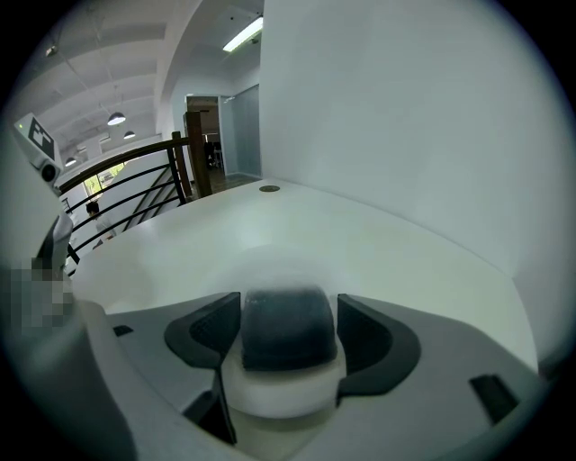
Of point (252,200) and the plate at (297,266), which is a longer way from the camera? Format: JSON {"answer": "point (252,200)"}
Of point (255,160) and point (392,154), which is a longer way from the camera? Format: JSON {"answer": "point (255,160)"}
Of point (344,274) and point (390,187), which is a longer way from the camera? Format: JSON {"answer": "point (390,187)"}
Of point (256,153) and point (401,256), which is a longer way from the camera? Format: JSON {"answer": "point (256,153)"}
